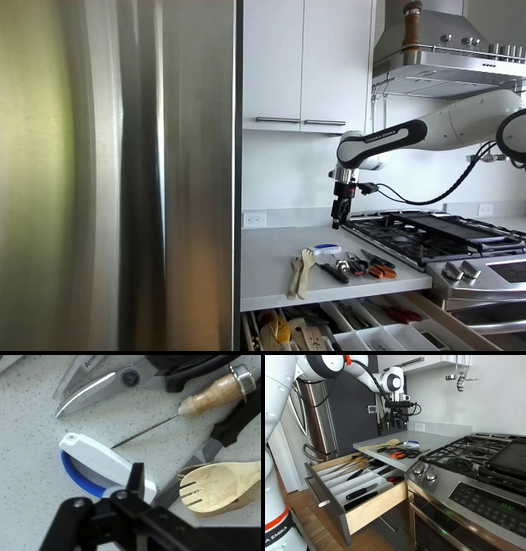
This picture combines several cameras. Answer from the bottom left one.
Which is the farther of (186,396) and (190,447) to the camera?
(190,447)

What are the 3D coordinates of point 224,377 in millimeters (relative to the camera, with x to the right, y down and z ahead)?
(96, -77, 232)

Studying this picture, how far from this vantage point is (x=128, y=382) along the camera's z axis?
9.84 inches

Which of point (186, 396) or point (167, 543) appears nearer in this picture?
point (167, 543)

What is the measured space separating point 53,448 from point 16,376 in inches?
3.50

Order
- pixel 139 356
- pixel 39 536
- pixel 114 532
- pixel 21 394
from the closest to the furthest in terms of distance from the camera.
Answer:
pixel 114 532
pixel 139 356
pixel 21 394
pixel 39 536

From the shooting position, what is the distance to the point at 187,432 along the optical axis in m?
0.288

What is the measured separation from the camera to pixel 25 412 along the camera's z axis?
29.0 cm

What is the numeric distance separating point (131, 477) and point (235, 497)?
0.700 ft

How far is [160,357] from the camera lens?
9.16 inches

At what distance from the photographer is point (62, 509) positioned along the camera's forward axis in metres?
0.109

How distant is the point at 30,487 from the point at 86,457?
10.1 cm

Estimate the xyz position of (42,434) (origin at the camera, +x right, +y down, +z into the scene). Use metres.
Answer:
(-0.105, -0.022, 0.302)

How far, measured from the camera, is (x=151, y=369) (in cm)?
24.3

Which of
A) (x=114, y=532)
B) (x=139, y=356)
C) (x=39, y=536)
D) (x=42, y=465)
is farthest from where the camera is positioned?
(x=39, y=536)

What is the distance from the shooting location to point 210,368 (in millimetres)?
232

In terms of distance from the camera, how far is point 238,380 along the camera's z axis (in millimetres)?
223

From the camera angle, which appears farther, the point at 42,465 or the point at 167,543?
the point at 42,465

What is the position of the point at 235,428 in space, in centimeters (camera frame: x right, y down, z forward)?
(12.3, -2.9, 26.5)

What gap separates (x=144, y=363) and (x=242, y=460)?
179 millimetres

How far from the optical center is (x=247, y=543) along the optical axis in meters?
0.083

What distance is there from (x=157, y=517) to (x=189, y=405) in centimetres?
18.2

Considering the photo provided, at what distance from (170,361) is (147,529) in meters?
0.190
